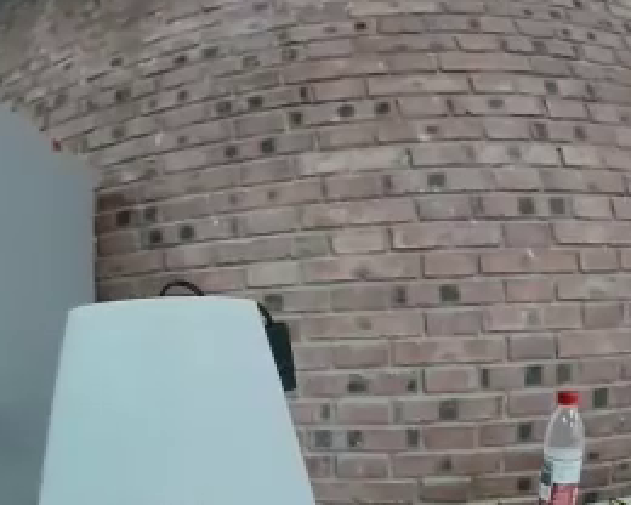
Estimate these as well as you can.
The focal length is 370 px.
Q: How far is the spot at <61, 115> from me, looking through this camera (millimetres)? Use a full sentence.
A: The camera sees the spot at <61, 115> at a depth of 844 millimetres.
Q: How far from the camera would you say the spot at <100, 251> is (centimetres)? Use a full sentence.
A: Along the camera's viewing axis, the spot at <100, 251> is 76.9 centimetres out.
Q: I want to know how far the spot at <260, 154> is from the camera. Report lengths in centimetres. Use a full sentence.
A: The z-distance from the camera to the spot at <260, 154> is 81.2 centimetres.
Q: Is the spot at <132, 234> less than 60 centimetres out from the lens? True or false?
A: false
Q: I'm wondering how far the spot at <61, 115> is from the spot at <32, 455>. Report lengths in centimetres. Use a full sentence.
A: distance from the spot at <32, 455> to the spot at <61, 115> is roughly 88.1 centimetres
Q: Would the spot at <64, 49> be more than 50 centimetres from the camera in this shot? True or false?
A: true
